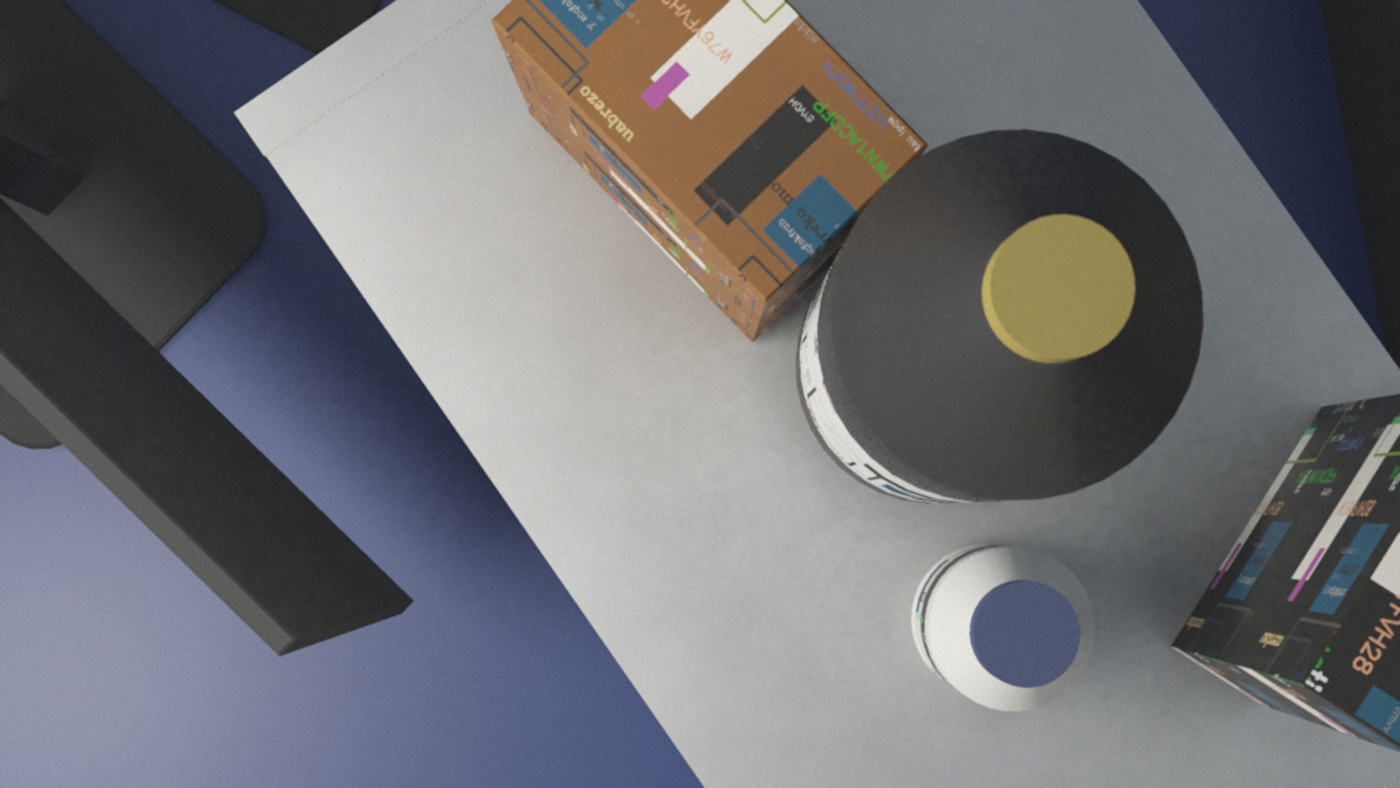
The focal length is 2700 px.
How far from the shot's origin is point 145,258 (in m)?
1.293

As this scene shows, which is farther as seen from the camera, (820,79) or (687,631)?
(687,631)

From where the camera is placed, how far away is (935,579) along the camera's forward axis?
2.710 ft

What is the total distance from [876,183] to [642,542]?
8.04 inches

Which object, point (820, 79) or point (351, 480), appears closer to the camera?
point (820, 79)

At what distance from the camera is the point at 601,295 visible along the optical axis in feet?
2.855

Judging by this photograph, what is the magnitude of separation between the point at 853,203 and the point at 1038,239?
14.7 centimetres

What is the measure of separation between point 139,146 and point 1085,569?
23.90 inches

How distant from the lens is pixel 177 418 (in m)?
1.067

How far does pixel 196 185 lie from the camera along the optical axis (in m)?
1.294

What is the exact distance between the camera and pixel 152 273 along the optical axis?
1292 mm

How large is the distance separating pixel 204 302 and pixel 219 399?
0.155 feet

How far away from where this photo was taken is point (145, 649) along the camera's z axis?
1295 millimetres

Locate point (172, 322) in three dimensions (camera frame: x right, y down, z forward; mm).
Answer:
(-252, -34, 1291)

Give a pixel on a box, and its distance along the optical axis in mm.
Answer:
(713, 133), 703 mm

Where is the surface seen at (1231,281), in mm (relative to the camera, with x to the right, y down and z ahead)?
(171, -36, 871)

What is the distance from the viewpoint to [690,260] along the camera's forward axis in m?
0.803

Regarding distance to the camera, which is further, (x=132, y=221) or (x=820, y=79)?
(x=132, y=221)
